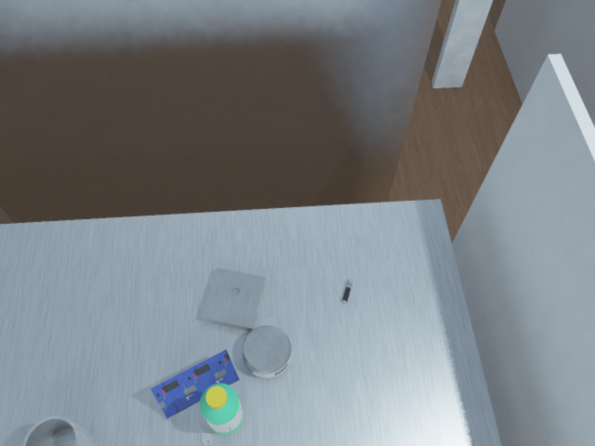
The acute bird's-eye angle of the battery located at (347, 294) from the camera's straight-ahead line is 17 degrees.
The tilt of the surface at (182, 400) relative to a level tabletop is 60 degrees.
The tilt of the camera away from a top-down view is 31 degrees.
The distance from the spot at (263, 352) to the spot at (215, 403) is 15.4 cm.
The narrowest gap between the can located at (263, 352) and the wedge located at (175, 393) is 1.9 cm.
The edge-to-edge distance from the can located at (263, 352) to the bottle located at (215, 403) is 5.1 cm.
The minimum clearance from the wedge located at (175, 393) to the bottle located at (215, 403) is 1.2 cm.
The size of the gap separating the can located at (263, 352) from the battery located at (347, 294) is 12.6 cm.
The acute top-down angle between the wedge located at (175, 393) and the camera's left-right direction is 29 degrees.
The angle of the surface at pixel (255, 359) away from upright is 90 degrees.
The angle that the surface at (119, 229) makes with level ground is 0 degrees.
